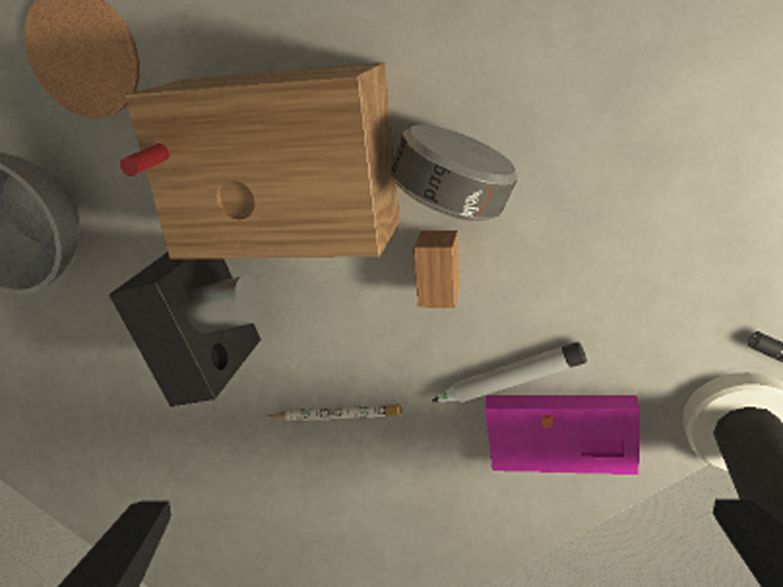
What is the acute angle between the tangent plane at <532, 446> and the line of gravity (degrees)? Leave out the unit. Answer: 90
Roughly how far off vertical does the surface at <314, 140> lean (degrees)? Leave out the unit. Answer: 90
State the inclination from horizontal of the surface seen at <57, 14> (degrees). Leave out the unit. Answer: 0
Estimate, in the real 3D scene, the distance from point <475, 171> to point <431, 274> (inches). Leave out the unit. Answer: 4
